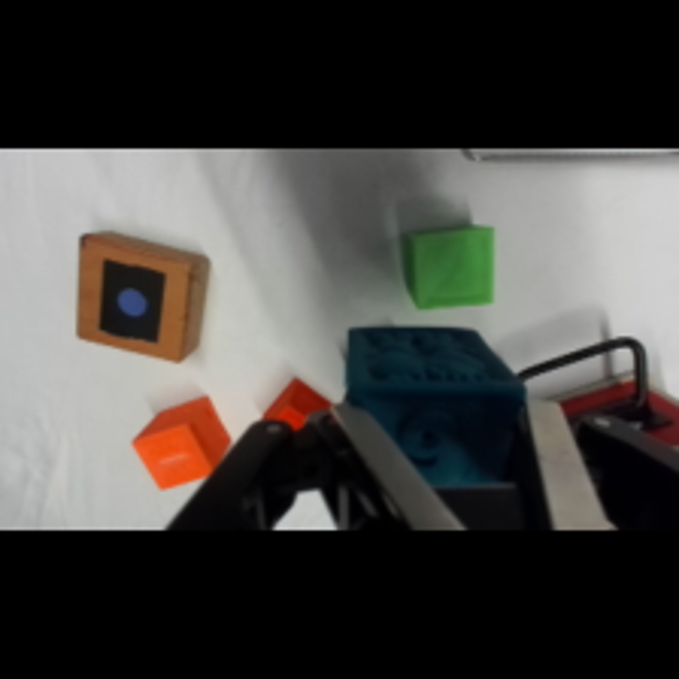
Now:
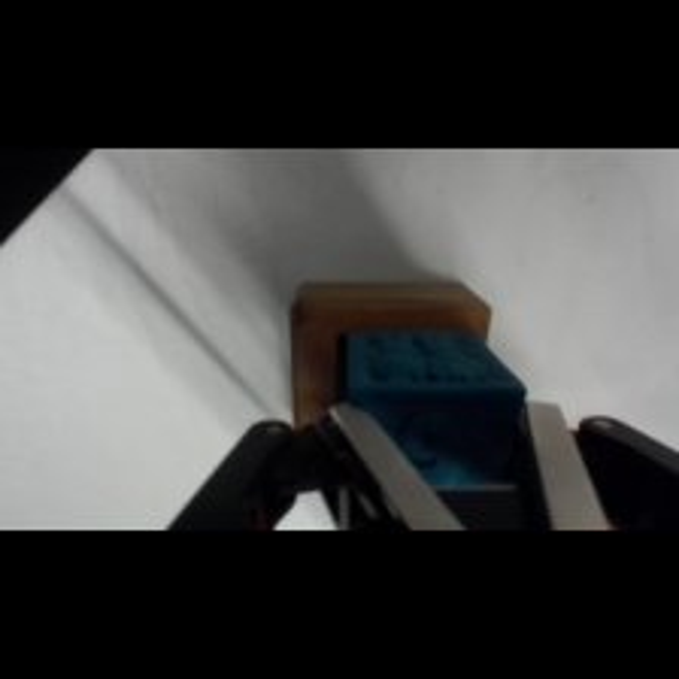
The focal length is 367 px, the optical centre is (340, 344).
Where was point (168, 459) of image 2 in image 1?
[8, 332]
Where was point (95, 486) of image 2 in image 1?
out of view
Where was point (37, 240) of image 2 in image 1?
out of view
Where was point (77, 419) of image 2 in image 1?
out of view
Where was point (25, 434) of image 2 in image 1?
out of view
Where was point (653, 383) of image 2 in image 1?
[321, 348]
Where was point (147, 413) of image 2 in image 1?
out of view
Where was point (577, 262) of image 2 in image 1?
[273, 259]
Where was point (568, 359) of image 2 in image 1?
[271, 320]
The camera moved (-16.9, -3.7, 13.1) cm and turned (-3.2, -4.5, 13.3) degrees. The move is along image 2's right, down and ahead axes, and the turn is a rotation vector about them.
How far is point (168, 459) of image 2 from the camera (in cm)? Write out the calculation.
Match in image 1: (8, 332)
Lens distortion: small
With the camera's turn undone = (8, 332) rotated by (3.2, 4.5, -13.3) degrees = (61, 382)
Shift in x = 61 - 168 = -107 px
Pixels from centre = 61 - 340 = -279 px
Depth = (focal length · move right - pixels from centre · move ahead) / shift = (367 · (-16.9) - (-279) · 13.1) / (-107) = (-6202.3 - (-3654.9)) / (-107) = -2547.4 / (-107) = 23.8 cm
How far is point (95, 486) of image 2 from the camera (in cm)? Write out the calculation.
Match in image 1: out of view, so can't triangulate
Depth by eye ≈ 24.5 cm
